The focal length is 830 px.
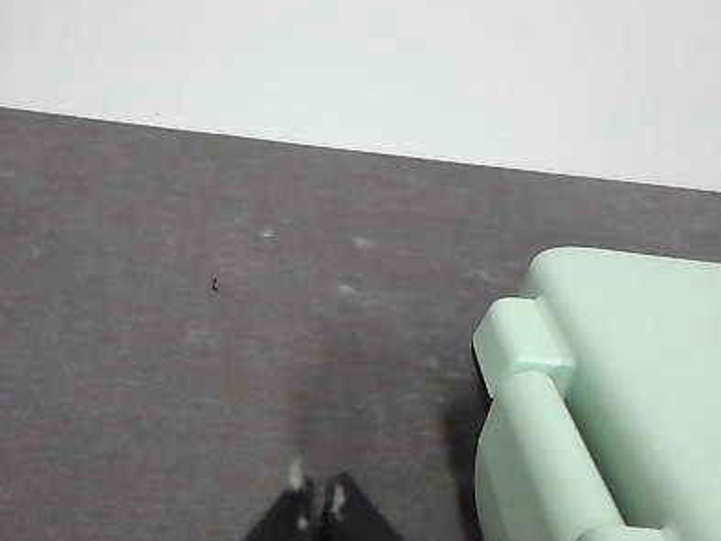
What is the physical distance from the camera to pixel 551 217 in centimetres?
65.1

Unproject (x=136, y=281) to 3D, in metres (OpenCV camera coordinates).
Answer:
(-0.124, 0.006, 0.458)

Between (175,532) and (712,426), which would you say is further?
(175,532)

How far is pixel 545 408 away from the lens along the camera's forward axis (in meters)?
0.274

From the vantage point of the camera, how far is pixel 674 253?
620 mm

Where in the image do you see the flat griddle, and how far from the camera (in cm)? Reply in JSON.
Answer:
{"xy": [692, 488], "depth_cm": 22.6}

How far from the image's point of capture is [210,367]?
1.290ft

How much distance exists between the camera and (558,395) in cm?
28.3

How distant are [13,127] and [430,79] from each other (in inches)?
13.36

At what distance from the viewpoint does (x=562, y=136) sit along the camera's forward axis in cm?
74.1

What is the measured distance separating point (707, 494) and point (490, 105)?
53.9 cm

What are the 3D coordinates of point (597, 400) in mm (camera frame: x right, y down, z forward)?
(77, 43, 274)

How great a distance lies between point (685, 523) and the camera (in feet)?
0.712

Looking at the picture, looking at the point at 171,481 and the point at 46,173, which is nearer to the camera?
the point at 171,481

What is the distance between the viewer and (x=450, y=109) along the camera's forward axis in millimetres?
721

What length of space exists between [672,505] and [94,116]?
1.947 feet

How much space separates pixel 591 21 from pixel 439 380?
0.407 metres

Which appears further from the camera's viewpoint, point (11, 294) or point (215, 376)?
point (11, 294)
